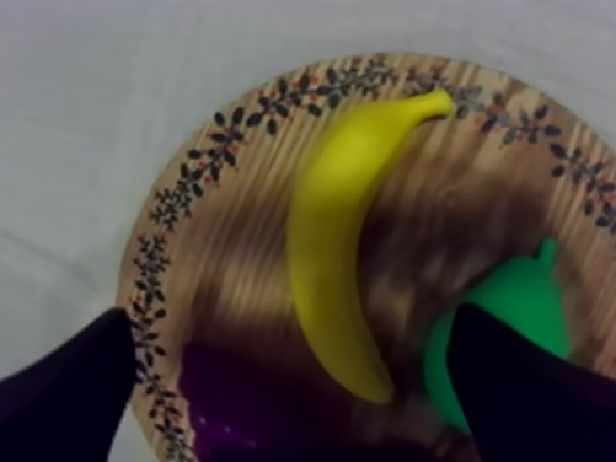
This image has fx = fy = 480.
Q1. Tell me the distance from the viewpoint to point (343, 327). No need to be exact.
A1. 22 cm

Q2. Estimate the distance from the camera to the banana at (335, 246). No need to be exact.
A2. 22 cm

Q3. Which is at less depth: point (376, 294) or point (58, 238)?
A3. point (376, 294)

